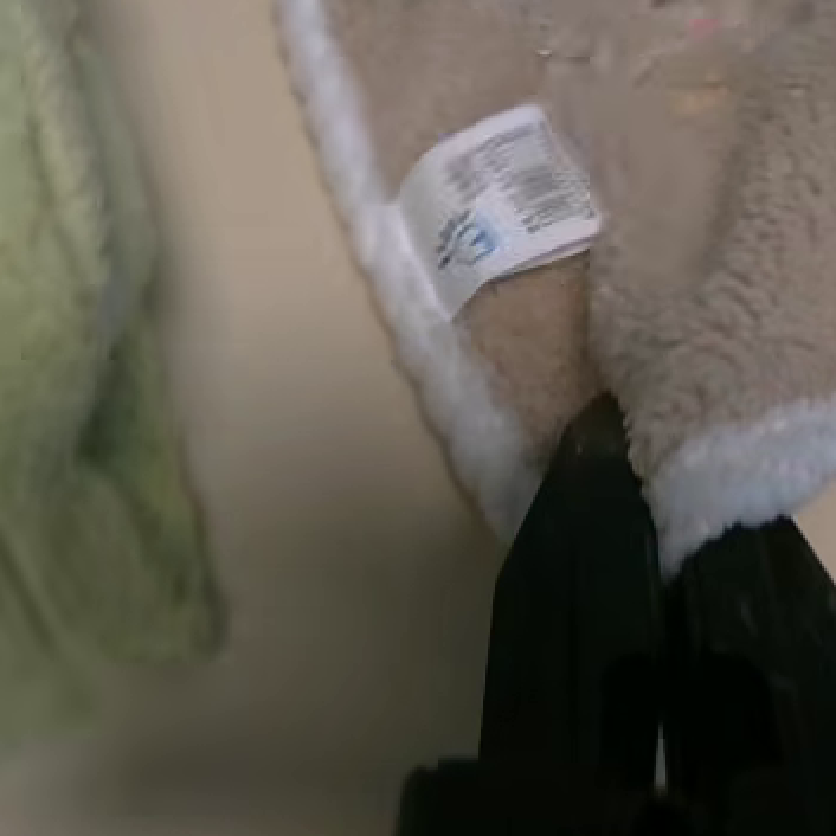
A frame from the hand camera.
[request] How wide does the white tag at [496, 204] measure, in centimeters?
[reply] 2.4
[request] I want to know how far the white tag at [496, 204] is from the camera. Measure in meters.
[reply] 0.125
